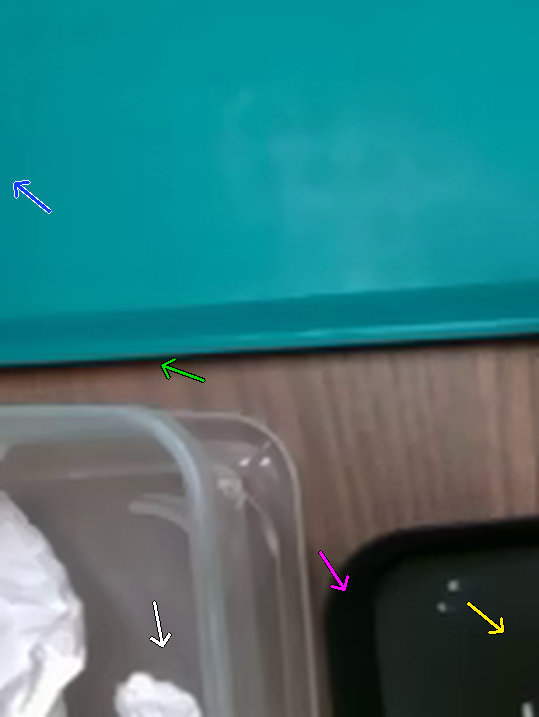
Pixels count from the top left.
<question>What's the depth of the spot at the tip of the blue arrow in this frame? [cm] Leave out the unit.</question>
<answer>36.5</answer>
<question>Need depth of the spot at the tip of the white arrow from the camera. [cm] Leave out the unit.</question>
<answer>33.8</answer>
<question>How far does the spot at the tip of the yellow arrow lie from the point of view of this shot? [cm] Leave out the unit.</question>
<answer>32.3</answer>
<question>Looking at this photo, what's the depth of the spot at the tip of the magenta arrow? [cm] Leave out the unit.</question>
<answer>32.8</answer>
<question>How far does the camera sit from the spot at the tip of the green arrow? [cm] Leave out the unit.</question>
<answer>35.1</answer>
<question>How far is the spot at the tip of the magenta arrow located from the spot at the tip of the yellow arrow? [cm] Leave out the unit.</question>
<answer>4.6</answer>
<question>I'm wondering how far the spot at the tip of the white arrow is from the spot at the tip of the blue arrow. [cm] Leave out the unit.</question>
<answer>15.2</answer>
